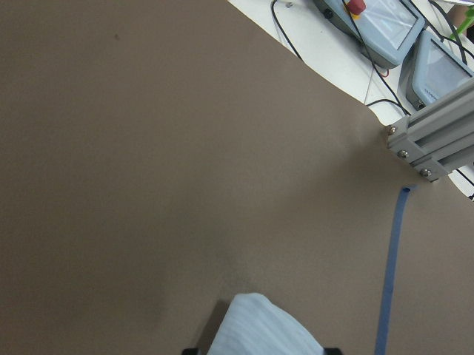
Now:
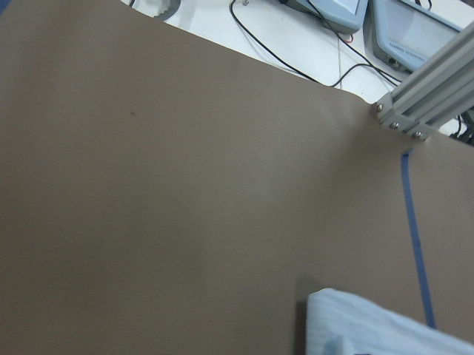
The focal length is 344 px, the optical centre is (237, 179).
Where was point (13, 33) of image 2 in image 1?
out of view
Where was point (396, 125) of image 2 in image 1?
[405, 154]
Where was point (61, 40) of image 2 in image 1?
out of view
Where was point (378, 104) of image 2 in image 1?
[391, 126]
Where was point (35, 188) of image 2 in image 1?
out of view
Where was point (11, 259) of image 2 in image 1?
out of view
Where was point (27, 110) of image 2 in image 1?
out of view
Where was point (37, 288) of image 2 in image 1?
out of view
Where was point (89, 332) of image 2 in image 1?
out of view
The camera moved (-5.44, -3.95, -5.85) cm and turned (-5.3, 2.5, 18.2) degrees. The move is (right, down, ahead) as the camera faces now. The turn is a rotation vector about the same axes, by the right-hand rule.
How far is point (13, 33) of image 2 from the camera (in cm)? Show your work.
Match in image 1: out of view, so can't triangulate
Depth ≈ 28.8 cm
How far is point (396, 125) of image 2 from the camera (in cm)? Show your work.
Match in image 1: (405, 154)
Lens distortion: small
With the camera's turn undone = (405, 154) rotated by (5.3, -2.5, -18.2) degrees = (369, 74)
Parallax in y = 74 − 125 = -51 px
Pixels from centre = 74 − 179 = -105 px
Depth = (focal length × move down − pixels from centre × move ahead) / parallax = (344 × (-3.95) − (-105) × (-5.85)) / (-51) = (-1358.8 − 614.25) / (-51) = -1973.05 / (-51) = 38.7 cm
